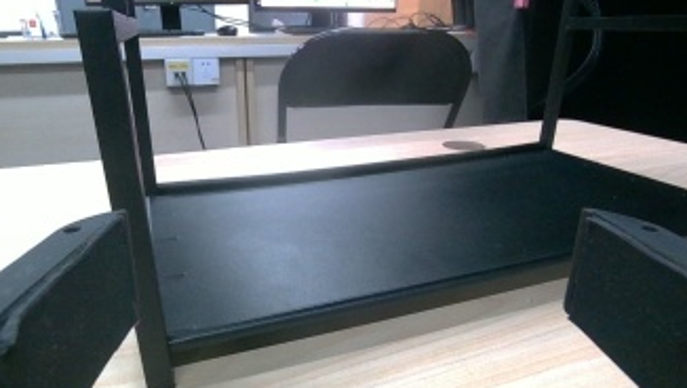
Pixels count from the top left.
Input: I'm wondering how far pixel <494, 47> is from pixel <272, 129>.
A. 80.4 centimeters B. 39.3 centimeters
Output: A
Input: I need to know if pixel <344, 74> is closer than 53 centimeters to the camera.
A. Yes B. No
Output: B
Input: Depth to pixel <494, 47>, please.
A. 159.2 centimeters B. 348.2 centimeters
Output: A
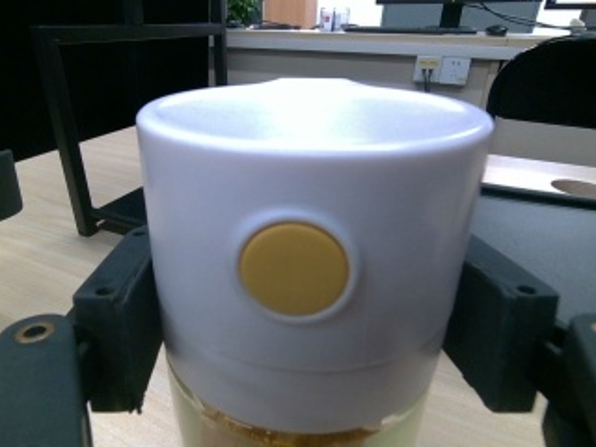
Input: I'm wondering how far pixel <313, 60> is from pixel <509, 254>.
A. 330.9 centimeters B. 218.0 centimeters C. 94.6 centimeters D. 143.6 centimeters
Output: D
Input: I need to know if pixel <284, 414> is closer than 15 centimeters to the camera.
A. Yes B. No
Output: A
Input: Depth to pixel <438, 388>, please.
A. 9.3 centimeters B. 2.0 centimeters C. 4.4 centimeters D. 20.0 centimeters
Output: D
